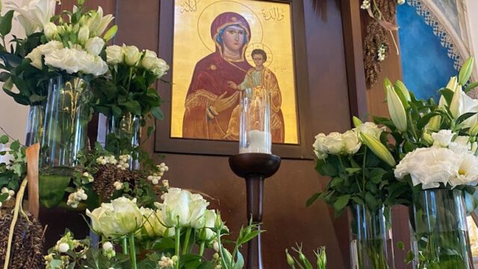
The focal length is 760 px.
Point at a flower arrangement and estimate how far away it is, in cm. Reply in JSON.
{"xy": [130, 84], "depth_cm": 220.7}
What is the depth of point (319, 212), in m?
2.48
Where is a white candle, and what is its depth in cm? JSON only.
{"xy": [258, 142], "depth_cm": 216.3}
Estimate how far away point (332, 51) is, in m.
2.67
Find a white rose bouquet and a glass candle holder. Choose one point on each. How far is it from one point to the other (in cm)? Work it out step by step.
White rose bouquet: at (355, 167), depth ≈ 214.3 cm
Glass candle holder: at (255, 121), depth ≈ 222.9 cm
Difference across the image ≈ 31.0 cm
Depth difference = 222.9 − 214.3 = 8.6 cm
Distance = √(difference across the image² + depth difference²) = √(31.0² + 8.6²) = 32.2 cm
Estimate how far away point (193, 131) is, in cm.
244.4
